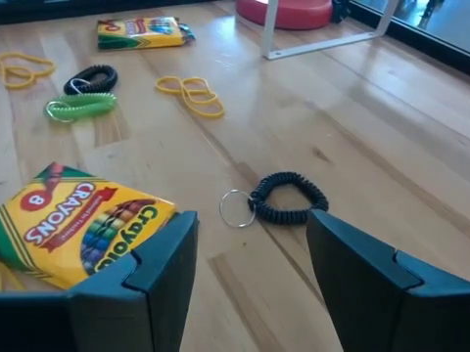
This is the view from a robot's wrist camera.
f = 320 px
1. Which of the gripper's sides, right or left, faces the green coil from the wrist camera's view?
left
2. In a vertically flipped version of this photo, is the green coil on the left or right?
left
